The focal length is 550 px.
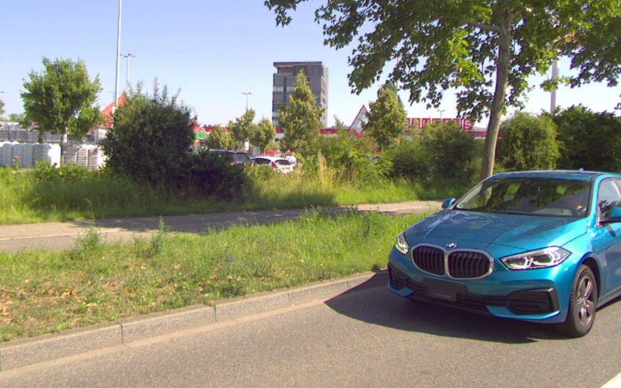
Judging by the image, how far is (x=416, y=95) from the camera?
17.2 meters

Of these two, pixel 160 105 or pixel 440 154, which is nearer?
pixel 160 105

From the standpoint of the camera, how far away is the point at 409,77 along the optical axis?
49.5 ft

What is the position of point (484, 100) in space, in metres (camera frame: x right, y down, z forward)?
(4.76, -2.52, 16.06)

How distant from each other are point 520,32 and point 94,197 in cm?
1166

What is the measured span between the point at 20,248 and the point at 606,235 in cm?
738

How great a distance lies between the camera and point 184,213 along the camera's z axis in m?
14.3

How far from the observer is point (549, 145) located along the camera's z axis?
102 ft

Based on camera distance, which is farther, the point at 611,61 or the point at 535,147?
the point at 535,147

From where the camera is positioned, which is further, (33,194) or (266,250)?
(33,194)

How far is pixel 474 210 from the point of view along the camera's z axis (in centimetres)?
634

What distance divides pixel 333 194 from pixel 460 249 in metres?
13.8

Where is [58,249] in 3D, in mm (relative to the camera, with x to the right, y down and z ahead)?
(-3805, 826, 7945)

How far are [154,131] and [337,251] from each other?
970 cm

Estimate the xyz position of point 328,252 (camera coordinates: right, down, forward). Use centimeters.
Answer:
(24, 81, 814)

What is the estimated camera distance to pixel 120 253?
296 inches

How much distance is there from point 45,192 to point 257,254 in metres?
8.08

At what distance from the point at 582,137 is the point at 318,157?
77.0ft

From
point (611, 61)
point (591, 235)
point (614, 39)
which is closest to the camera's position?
point (591, 235)

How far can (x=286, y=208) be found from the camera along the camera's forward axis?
1703cm

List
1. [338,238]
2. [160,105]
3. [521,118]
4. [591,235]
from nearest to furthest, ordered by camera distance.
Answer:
1. [591,235]
2. [338,238]
3. [160,105]
4. [521,118]

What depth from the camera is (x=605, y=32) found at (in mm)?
23044

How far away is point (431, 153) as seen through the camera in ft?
82.1
